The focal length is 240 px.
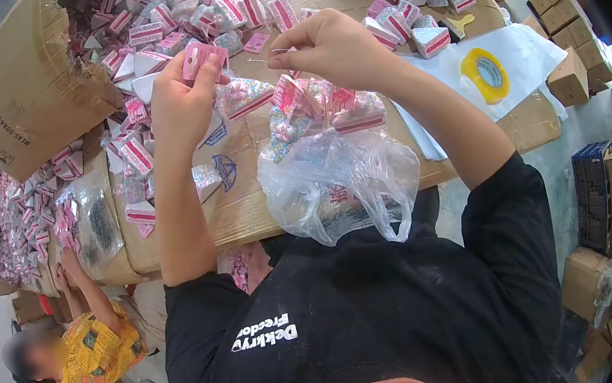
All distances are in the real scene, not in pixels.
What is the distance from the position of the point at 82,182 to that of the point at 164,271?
0.669 metres

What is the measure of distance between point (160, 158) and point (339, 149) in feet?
0.822

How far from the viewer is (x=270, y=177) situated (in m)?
0.380

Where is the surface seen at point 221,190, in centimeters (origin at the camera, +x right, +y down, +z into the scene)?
(-18.4, -0.4, 48.9)

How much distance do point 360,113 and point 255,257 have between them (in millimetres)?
743

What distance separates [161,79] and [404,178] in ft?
1.325

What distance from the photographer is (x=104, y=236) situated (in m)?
0.522

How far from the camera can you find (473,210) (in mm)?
281

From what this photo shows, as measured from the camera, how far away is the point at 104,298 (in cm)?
51.7

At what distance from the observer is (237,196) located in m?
0.485

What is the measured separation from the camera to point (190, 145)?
22.7cm

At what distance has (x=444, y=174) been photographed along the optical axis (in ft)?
1.496

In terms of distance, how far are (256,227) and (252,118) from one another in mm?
233

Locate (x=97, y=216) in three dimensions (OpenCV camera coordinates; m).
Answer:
(-0.664, 0.065, 0.524)

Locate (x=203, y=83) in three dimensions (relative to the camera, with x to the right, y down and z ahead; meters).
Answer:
(-0.105, -0.116, 0.210)

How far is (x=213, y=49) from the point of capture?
0.735 ft

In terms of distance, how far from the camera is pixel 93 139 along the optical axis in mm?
543

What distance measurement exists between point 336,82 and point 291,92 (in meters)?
0.105

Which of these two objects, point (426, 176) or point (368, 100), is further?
point (426, 176)
